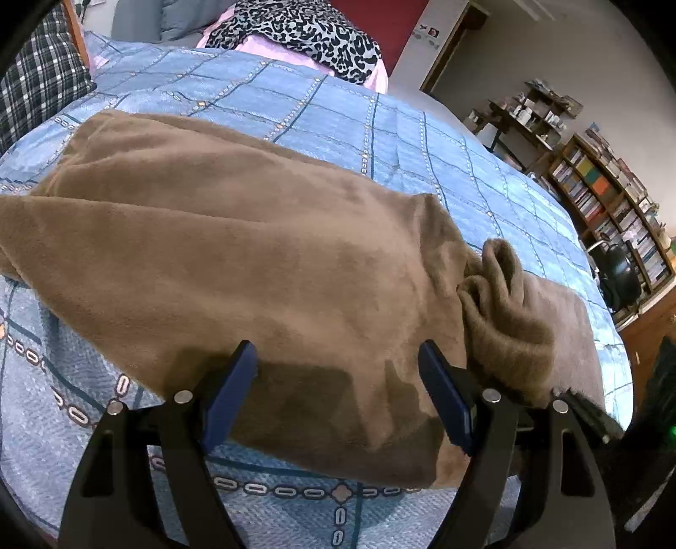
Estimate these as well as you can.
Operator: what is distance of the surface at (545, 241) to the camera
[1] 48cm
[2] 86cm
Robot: 1
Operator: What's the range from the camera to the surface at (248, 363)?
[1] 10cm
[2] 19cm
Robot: 1
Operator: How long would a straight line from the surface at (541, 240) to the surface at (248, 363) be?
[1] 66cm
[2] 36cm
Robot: 1
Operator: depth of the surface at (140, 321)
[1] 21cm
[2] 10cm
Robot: 2
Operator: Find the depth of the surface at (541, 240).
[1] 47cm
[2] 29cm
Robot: 1
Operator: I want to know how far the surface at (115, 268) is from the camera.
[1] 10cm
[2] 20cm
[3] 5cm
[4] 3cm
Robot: 1
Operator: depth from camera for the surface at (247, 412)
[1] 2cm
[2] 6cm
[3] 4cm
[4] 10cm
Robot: 4
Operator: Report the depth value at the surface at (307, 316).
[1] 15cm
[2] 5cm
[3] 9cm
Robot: 1
